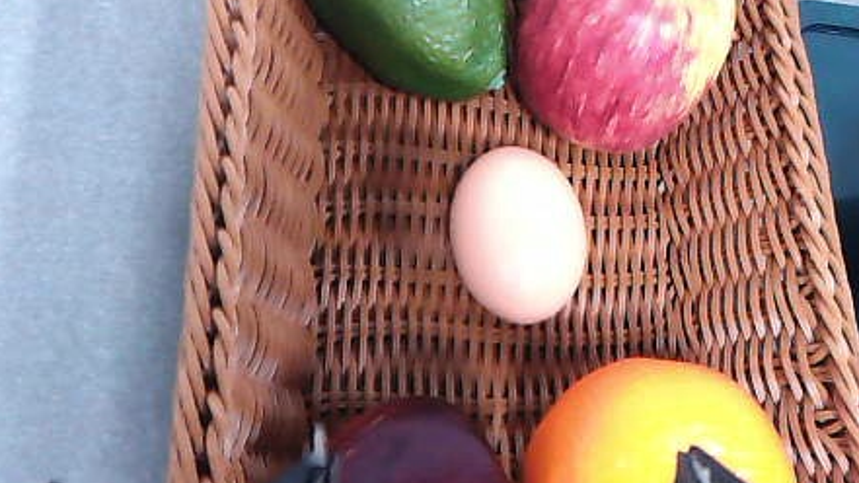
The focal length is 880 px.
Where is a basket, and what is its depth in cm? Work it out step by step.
Location: (330, 308)
Edges: (198, 172), (830, 201)
Span in the image = √((830 - 198)² + (201 - 172)²) = 633 px
Actual span ≈ 19.7 cm
Depth = focal length · actual span / span in the image = 880 · 19.7 / 633 = 27.4 cm
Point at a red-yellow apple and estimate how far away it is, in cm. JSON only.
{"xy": [630, 6], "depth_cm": 27.4}
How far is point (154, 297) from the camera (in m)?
0.28
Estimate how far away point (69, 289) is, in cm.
28.0
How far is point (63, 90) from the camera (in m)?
0.30
